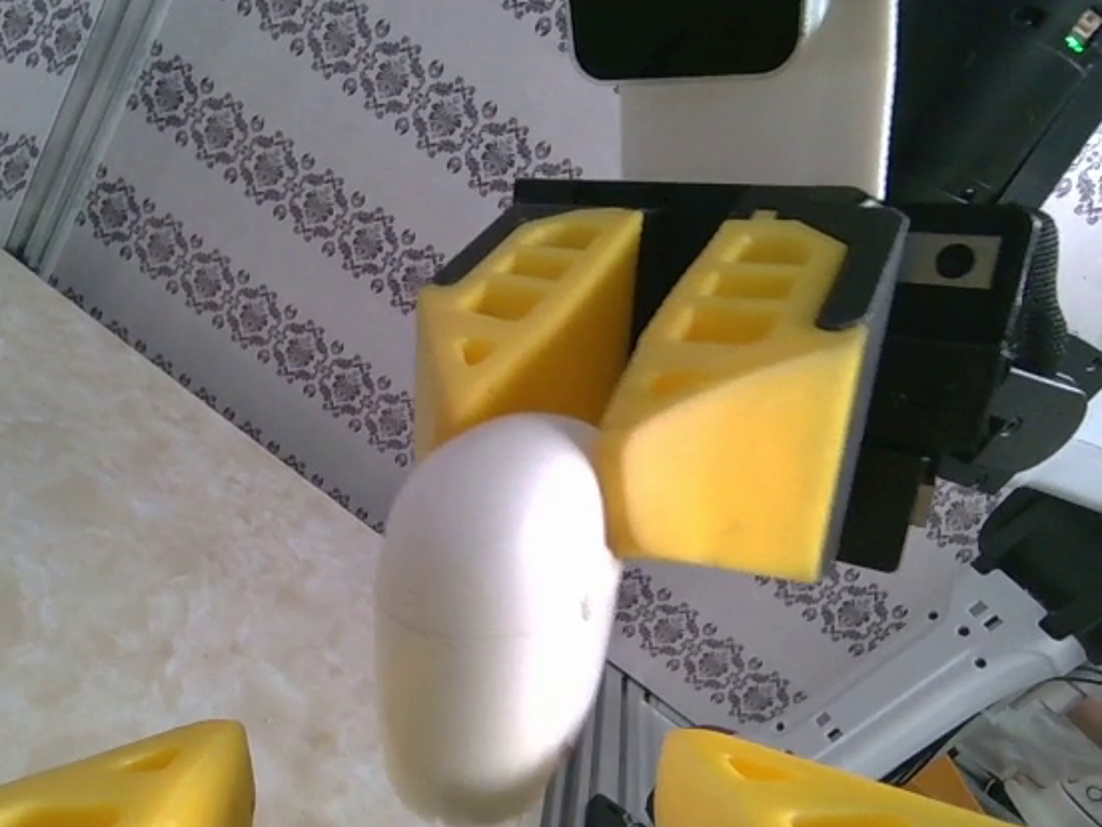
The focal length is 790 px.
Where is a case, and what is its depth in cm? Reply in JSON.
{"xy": [492, 612], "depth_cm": 7.4}
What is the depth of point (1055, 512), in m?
0.41
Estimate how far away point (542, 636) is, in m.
0.08
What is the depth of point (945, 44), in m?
0.18
